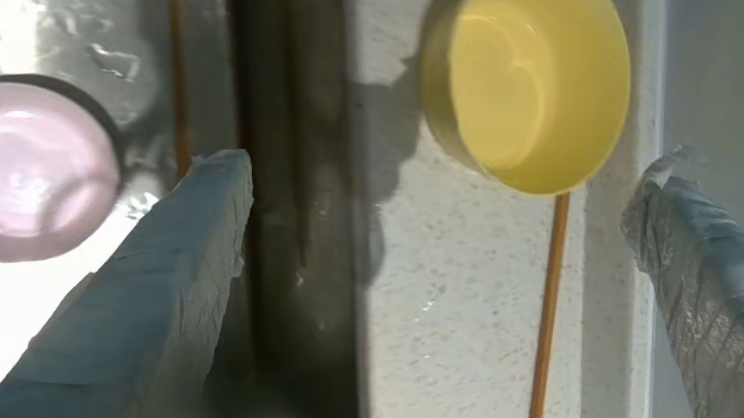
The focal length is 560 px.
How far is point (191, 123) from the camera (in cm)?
45.4
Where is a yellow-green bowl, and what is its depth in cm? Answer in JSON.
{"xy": [537, 72], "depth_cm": 33.0}
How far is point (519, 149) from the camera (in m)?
0.33
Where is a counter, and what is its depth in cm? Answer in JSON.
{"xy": [442, 348], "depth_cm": 32.7}
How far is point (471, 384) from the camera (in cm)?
33.9
